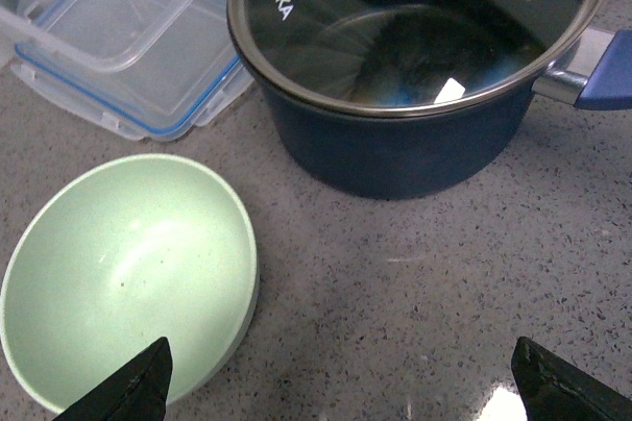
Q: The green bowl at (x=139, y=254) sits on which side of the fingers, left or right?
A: left
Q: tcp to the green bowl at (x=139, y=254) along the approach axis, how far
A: about 5.8 inches
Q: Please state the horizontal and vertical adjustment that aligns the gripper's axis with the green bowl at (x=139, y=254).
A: left by 4.3 inches; down by 2.3 inches
